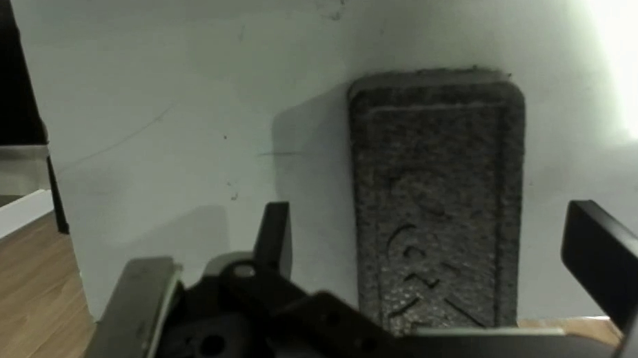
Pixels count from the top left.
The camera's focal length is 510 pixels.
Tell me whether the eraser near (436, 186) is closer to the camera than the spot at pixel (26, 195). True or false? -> True
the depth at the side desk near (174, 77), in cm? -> 18.1 cm
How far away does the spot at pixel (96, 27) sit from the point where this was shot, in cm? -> 17.9 cm
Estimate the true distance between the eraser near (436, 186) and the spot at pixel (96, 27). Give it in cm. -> 13.0 cm
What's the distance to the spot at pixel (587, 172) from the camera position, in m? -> 0.170 m
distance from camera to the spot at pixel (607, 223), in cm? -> 13.6 cm
